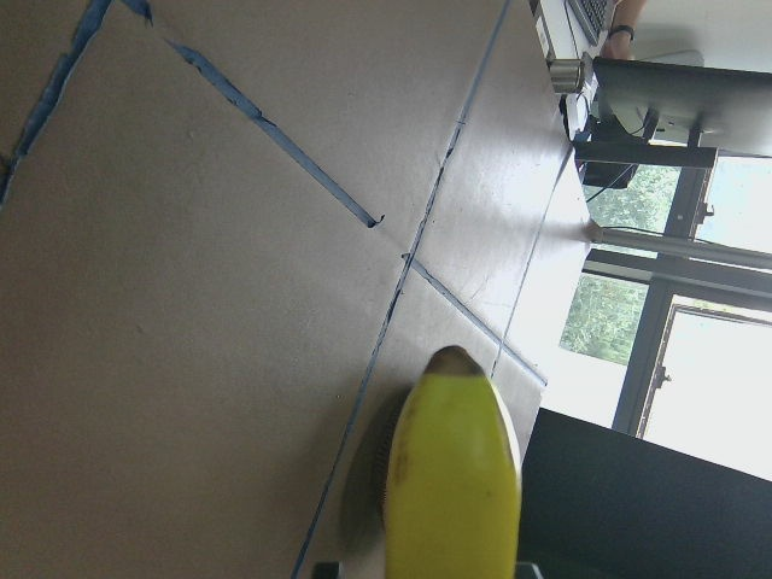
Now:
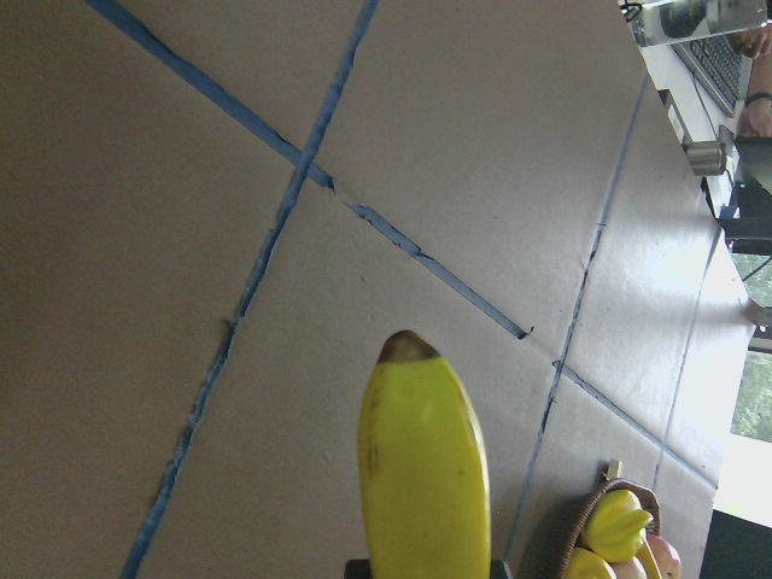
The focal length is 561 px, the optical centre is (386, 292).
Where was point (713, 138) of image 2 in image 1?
[575, 58]
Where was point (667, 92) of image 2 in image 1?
[537, 2]
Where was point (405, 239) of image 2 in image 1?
[243, 97]
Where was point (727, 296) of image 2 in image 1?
[572, 213]
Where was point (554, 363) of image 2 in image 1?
[403, 256]
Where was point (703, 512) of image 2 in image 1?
[532, 405]
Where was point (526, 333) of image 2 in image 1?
[376, 222]
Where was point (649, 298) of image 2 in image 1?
[501, 204]
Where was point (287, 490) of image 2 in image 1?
[93, 362]
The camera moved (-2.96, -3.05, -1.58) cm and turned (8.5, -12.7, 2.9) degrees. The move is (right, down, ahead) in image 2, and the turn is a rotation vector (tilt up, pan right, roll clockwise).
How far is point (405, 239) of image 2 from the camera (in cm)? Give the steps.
Same point in image 1: (243, 97)
Lens distortion: small
With the camera's turn undone = (243, 97) rotated by (-8.5, 12.7, -2.9) degrees = (366, 195)
Shift in y = 195 - 239 = -44 px
Pixels from centre = 195 - 292 = -97 px
Depth = (focal length · move down - pixels from centre · move ahead) / shift = (561 · (-3.05) - (-97) · (-1.58)) / (-44) = (-1711.05 - 153.26) / (-44) = -1864.31 / (-44) = 42.4 cm
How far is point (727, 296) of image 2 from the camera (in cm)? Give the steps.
Same point in image 1: (572, 213)
Lens distortion: small
With the camera's turn undone = (572, 213) rotated by (-8.5, 12.7, -2.9) degrees = (718, 280)
Shift in y = 280 - 296 = -16 px
Pixels from centre = 280 - 292 = -12 px
Depth = (focal length · move down - pixels from centre · move ahead) / shift = (561 · (-3.05) - (-12) · (-1.58)) / (-16) = (-1711.05 - 18.96) / (-16) = -1730.01 / (-16) = 108.1 cm
